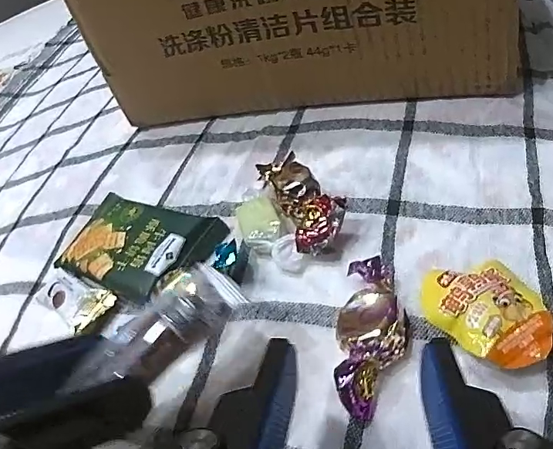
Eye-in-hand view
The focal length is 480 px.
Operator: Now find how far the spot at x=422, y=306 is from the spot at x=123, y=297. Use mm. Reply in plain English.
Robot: Just about 128 millimetres.
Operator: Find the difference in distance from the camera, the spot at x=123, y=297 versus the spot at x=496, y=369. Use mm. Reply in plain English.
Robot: That's about 68 millimetres.
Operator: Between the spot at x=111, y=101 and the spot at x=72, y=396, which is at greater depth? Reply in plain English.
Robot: The spot at x=111, y=101 is more distant.
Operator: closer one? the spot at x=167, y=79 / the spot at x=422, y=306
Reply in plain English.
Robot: That would be the spot at x=422, y=306.
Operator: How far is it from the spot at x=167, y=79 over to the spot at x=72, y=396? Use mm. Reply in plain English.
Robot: They're about 195 millimetres apart.
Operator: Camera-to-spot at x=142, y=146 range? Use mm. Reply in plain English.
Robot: Roughly 288 millimetres.
